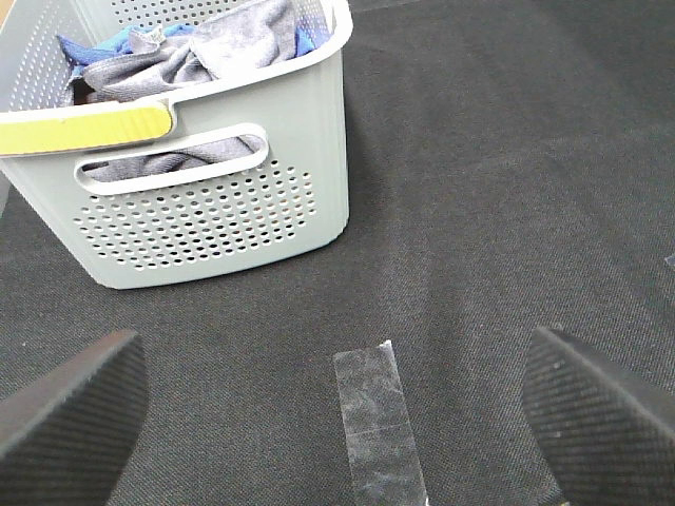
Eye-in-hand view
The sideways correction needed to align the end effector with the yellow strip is 12.5cm left.
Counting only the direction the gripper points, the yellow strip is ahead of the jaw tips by 19.8cm.
